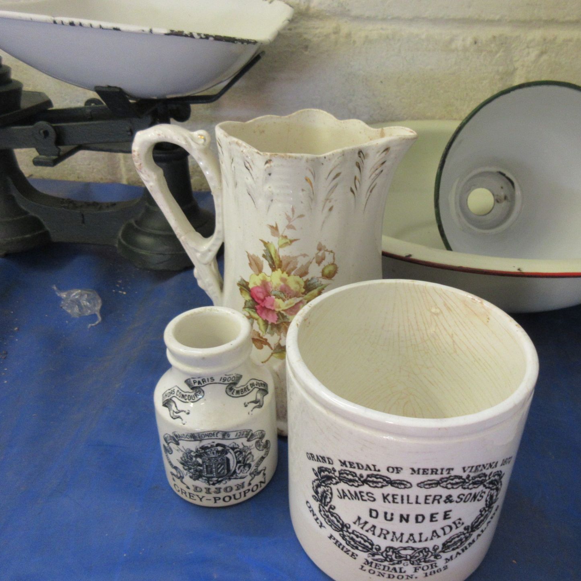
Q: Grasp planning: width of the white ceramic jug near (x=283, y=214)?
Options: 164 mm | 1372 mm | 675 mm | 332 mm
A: 164 mm
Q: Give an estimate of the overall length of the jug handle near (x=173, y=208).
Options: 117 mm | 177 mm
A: 117 mm
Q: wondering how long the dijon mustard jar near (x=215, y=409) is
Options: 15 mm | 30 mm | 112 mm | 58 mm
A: 112 mm
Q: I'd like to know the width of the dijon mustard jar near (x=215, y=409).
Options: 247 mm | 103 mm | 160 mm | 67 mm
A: 67 mm
